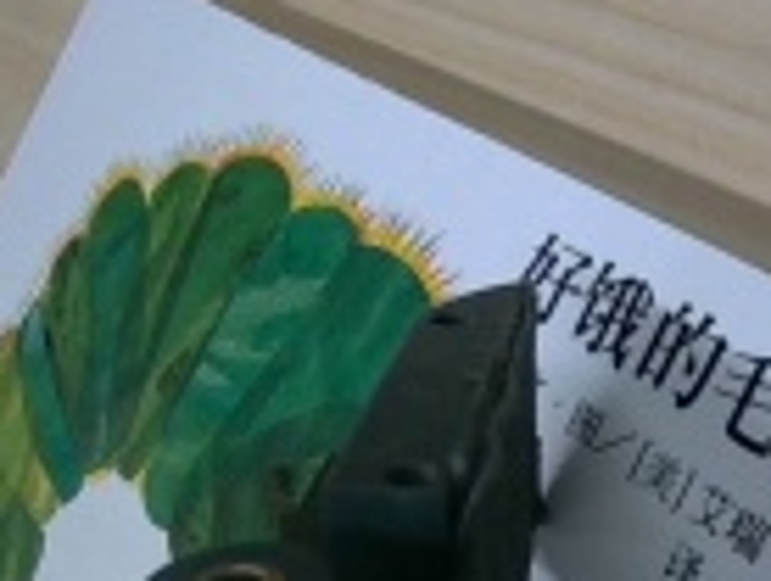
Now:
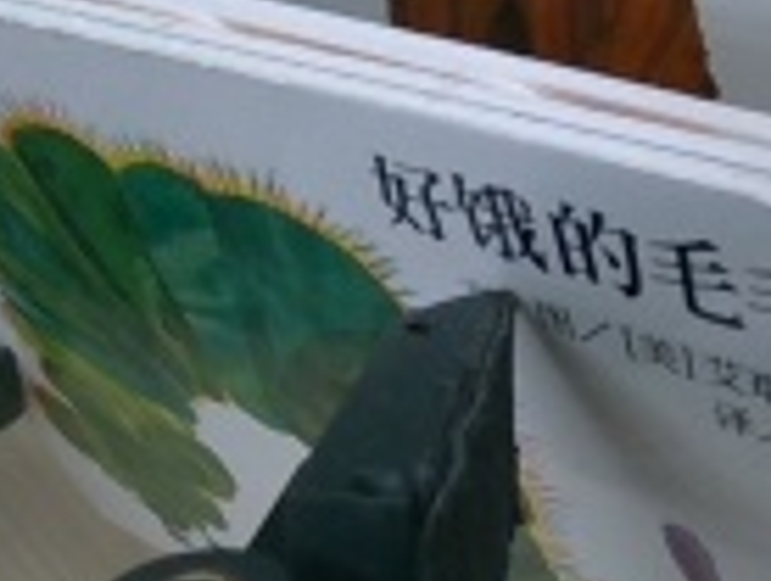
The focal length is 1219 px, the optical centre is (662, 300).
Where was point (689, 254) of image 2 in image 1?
moved
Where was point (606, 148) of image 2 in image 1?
moved
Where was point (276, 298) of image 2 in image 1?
moved
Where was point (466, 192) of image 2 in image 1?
moved
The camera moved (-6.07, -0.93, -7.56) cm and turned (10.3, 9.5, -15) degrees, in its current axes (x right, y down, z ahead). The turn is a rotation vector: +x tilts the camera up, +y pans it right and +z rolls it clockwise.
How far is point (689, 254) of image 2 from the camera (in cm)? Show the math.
Match in image 1: it moved, so can't triangulate
Estimated depth ≈ 8.4 cm
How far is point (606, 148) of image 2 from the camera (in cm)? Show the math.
Match in image 1: it moved, so can't triangulate
Estimated depth ≈ 8.2 cm
